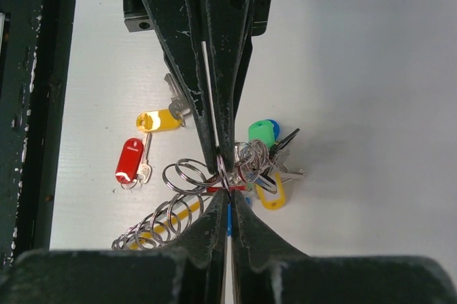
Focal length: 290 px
Of the yellow-tagged key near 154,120 and the yellow tag near 273,200, which would the gripper's fingertips have to travel farther to reach?
the yellow-tagged key
From the camera's view, is the red tag near 130,157 to the right of my hand?
no
Which side of the image would the yellow-tagged key move toward on its way to the green tag near 260,130, the left or the right?
right
